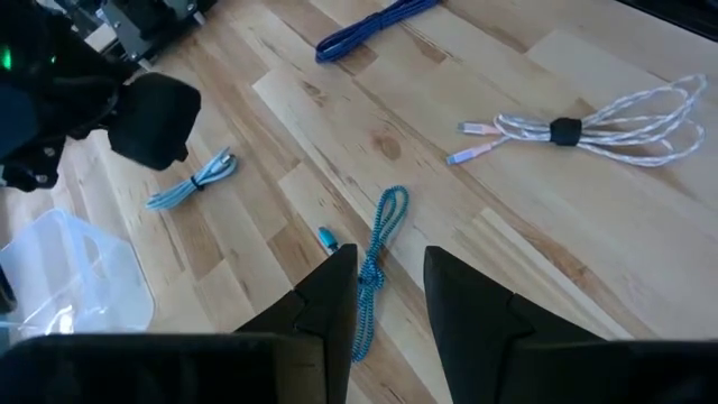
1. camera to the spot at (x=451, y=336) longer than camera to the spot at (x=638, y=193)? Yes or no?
no
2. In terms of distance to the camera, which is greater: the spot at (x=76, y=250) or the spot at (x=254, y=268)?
the spot at (x=76, y=250)
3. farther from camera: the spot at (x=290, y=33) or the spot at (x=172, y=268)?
the spot at (x=290, y=33)
